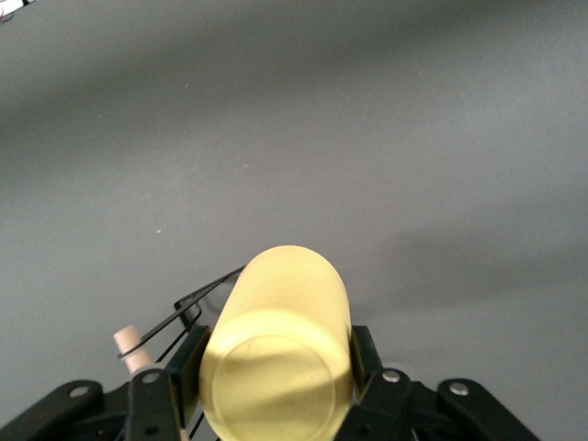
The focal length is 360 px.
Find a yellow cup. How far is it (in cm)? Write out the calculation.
Pixel: (277, 381)
Edges: (208, 343), (348, 343)
Apparent size = 348 − 208 = 140 px
True size ≈ 5.2 cm
Distance from the camera = focal length × true size ÷ apparent size = 360 × 5.2 ÷ 140 = 13.4 cm
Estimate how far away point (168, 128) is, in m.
0.40
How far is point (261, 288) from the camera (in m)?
0.15
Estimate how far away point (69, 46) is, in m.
0.40
